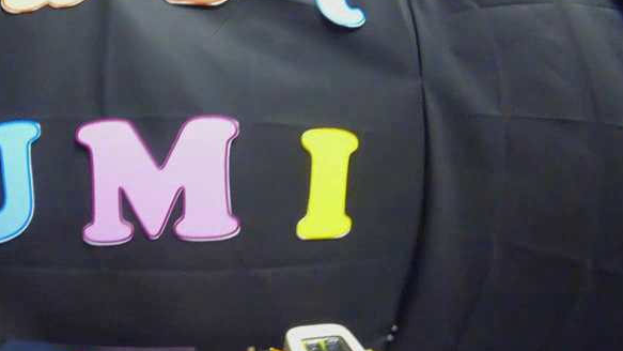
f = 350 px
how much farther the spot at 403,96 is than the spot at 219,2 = 257 millimeters
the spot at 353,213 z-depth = 984 millimeters
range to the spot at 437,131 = 1061 millimeters
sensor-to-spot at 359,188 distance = 991 millimeters
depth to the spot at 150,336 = 734 millimeters
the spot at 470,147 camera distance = 998 millimeters
